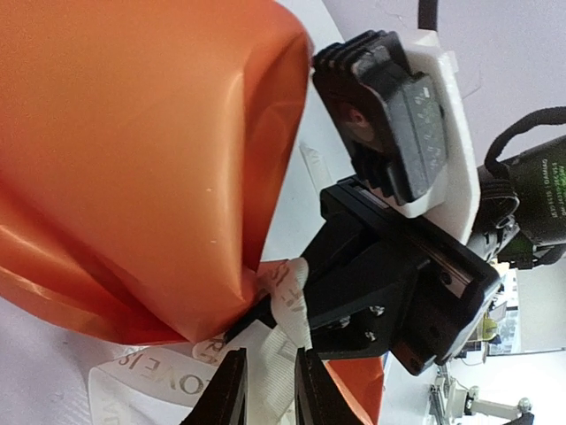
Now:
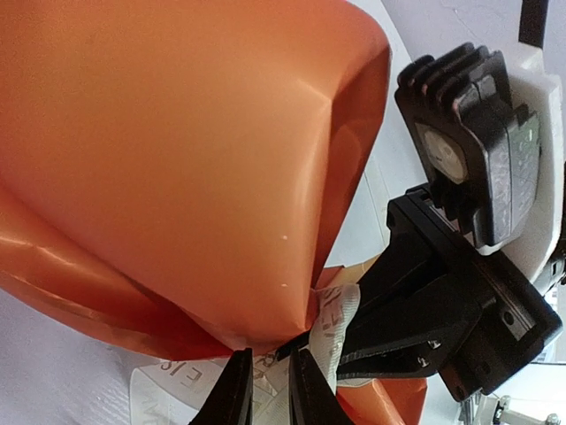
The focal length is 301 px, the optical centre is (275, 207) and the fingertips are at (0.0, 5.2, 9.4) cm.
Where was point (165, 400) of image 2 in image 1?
[126, 395]
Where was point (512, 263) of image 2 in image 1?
[440, 228]
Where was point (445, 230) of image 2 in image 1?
[375, 208]
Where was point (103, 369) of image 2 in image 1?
[60, 364]
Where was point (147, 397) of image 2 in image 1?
[106, 394]
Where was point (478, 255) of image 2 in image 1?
[406, 224]
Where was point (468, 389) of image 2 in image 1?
[422, 359]
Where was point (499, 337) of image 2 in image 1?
[441, 299]
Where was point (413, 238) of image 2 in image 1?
[345, 217]
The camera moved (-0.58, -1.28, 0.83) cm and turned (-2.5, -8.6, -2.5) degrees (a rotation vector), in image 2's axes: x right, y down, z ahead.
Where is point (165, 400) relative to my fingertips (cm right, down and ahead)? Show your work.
Match in image 1: (126, 395)
Lens distortion: large, but it mostly cancels out here
With the camera's turn undone = (126, 395) rotated by (2.5, 8.6, 2.5) degrees = (175, 362)
Parallax in y = 362 - 400 = -38 px
Pixels from centre = 362 - 207 = 155 px
Depth = (focal length · move down - pixels from centre · move ahead) / parallax = (301 · (-1.28) - 155 · 0.83) / (-38) = (-385.28 - 128.65) / (-38) = -513.93 / (-38) = 13.5 cm
Right of the camera ≈ -6.0 cm
Down from the camera ≈ 10.7 cm
From the fingertips = (right, down, depth) - fingertips = (-6.0, 10.7, 13.5) - (0.0, 5.2, 9.4) = (-6.0, 5.5, 4.1) cm
Would closing now pinch that exact spot? no
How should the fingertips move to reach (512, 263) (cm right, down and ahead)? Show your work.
Match in image 1: (440, 228)
Lens distortion: too large to triangulate
Depth by eye ≈ 9.6 cm
Right of the camera ≈ 9.8 cm
Down from the camera ≈ 2.3 cm
From the fingertips = (right, down, depth) - fingertips = (9.8, 2.3, 9.6) - (0.0, 5.2, 9.4) = (9.8, -2.9, 0.2) cm
Would closing now pinch that exact spot? no
